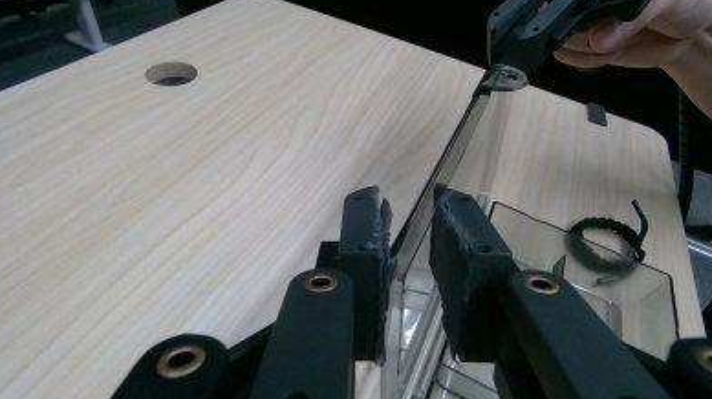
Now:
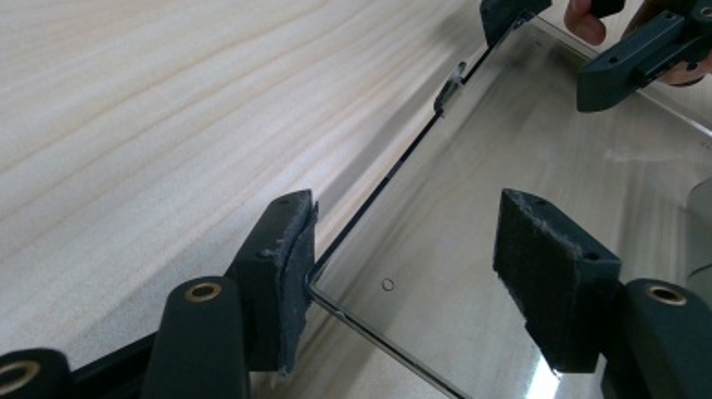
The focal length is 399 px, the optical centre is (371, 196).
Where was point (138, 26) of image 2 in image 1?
[121, 233]
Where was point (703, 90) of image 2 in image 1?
[549, 150]
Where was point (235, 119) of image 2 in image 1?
[178, 275]
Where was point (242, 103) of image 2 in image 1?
[182, 264]
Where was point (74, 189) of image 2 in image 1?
[92, 337]
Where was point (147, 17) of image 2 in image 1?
[126, 226]
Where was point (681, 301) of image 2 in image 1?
on the gripper
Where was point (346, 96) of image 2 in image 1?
[248, 241]
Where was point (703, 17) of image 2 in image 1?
moved
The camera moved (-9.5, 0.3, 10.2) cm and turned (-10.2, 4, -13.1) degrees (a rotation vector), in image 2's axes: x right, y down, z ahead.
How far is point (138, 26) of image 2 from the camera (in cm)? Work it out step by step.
Same point in image 1: (121, 233)
Lens distortion: small
With the camera's turn undone = (121, 233) rotated by (10.2, -4, 13.1) degrees = (83, 98)
Shift in y = 98 - 26 = 72 px
Pixels from centre = 98 - 196 = -98 px
Depth = (focal length * move down - pixels from centre * move ahead) / shift = (399 * 0.3 - (-98) * 10.2) / 72 = (119.7 - (-999.6)) / 72 = 1119.3 / 72 = 15.5 cm
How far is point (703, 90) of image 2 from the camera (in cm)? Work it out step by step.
Same point in image 1: (549, 150)
Lens distortion: small
With the camera's turn undone = (549, 150) rotated by (10.2, -4, 13.1) degrees = (535, 118)
Shift in x = 535 - 703 = -168 px
Pixels from centre = 535 - 371 = 164 px
Depth = (focal length * move right - pixels from centre * move ahead) / shift = (399 * (-9.5) - 164 * 10.2) / (-168) = (-3790.5 - 1672.8) / (-168) = -5463.3 / (-168) = 32.5 cm
